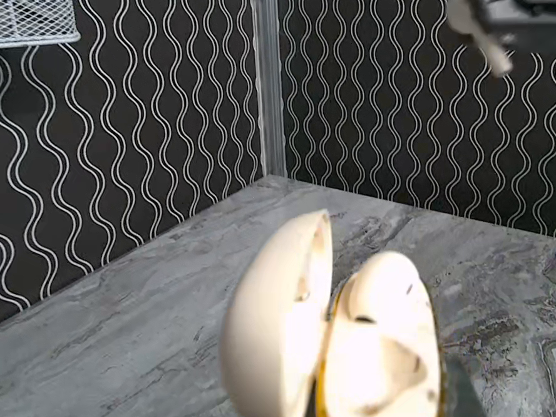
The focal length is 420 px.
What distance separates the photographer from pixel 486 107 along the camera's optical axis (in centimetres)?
65.6

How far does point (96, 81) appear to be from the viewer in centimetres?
67.1

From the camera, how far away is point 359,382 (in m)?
0.073

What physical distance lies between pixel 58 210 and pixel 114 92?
17.0cm

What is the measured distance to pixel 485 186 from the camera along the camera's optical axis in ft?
2.345

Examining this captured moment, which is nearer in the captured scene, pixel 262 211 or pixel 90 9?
pixel 90 9

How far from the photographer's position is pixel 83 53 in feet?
2.130

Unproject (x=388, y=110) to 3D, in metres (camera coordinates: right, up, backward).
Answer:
(0.216, 0.181, -0.786)

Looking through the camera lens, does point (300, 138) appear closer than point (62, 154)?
No

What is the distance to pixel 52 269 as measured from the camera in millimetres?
689

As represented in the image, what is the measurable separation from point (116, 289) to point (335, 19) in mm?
559

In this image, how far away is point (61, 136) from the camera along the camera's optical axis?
653mm

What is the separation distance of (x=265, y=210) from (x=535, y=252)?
475mm

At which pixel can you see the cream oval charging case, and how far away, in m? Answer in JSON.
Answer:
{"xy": [382, 364], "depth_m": 0.075}

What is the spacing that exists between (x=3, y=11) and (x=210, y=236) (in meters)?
0.400

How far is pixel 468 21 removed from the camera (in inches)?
4.61

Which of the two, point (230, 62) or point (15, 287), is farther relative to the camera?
point (230, 62)

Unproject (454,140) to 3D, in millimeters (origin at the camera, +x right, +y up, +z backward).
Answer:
(325, 117, -720)
